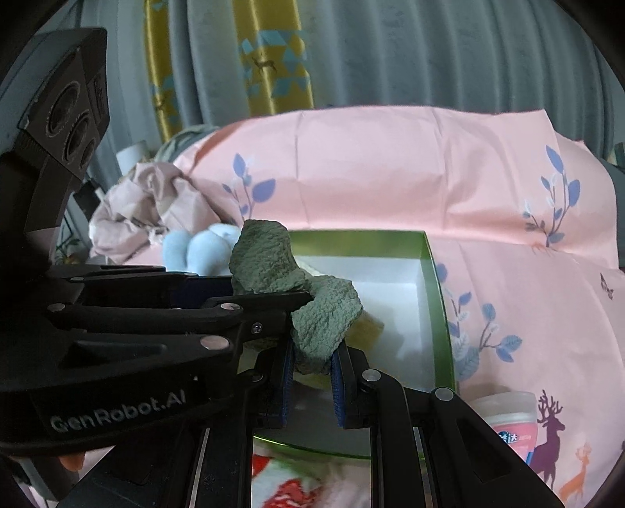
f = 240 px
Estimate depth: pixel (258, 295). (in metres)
0.09 m.

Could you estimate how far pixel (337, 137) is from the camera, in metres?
0.35 m.

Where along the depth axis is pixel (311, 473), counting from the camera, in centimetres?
11 cm.

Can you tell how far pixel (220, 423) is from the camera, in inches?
2 in.

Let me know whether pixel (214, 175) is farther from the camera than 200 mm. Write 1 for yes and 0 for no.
1

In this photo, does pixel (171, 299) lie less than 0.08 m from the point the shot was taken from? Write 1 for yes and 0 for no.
0

